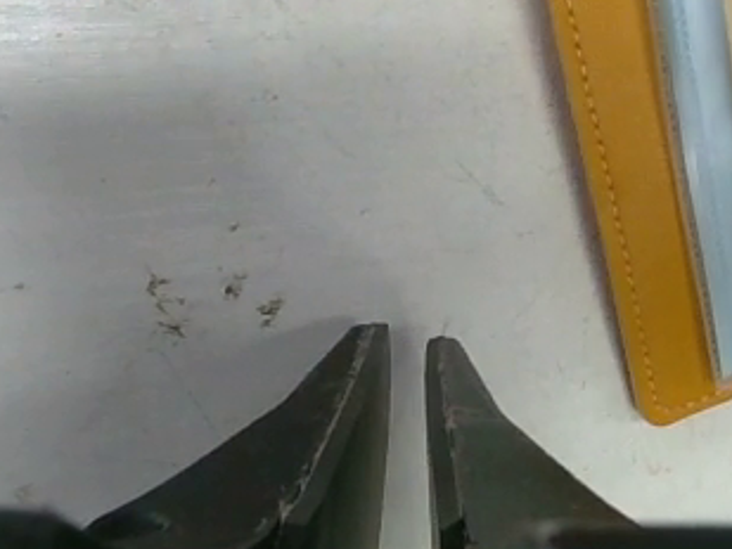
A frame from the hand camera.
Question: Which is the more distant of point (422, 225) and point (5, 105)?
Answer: point (422, 225)

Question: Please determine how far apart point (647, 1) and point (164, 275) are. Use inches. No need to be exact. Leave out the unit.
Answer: 4

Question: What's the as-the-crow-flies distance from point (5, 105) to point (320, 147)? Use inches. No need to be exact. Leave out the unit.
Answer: 2

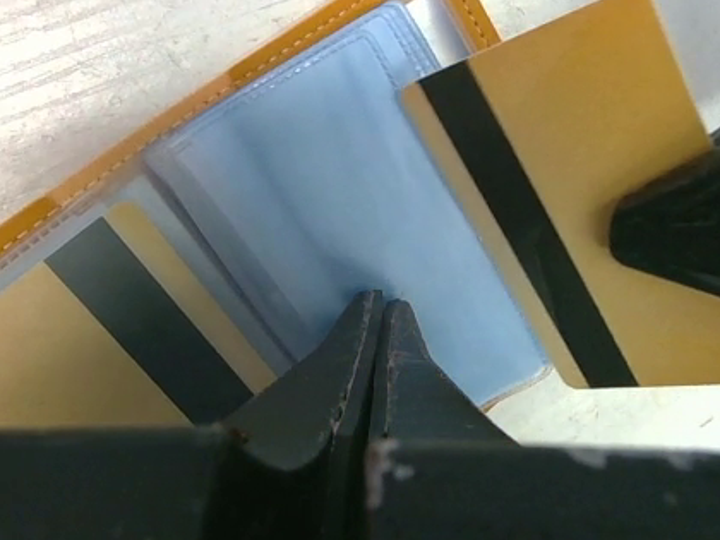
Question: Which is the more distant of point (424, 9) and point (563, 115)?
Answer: point (424, 9)

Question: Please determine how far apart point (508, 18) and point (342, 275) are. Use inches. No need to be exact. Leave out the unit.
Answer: 3

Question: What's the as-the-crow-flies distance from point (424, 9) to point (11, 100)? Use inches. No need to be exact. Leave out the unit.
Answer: 3

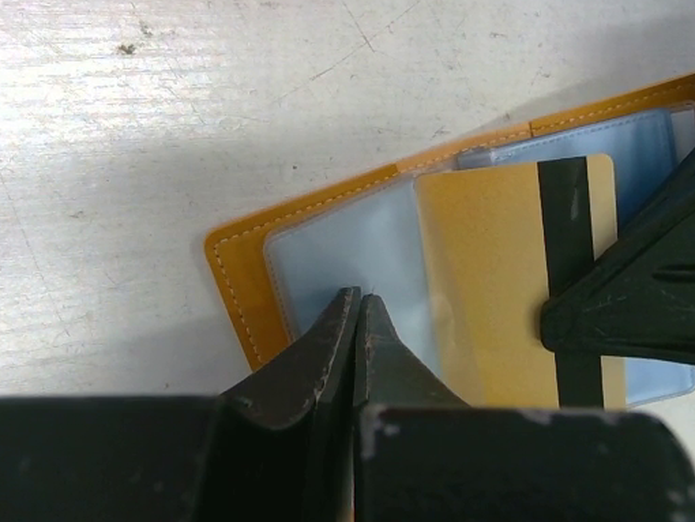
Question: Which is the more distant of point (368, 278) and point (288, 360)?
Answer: point (368, 278)

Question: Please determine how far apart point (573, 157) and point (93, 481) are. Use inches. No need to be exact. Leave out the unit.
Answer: 6

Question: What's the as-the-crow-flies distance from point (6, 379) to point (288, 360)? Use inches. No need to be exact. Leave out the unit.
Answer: 3

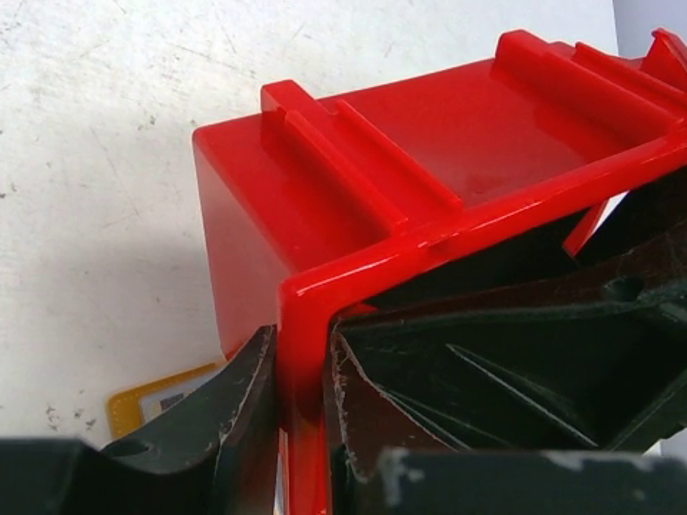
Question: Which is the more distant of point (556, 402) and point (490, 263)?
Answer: point (490, 263)

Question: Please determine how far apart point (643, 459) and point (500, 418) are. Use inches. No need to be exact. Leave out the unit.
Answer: 5

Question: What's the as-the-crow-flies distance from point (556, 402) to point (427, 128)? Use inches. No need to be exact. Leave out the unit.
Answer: 3

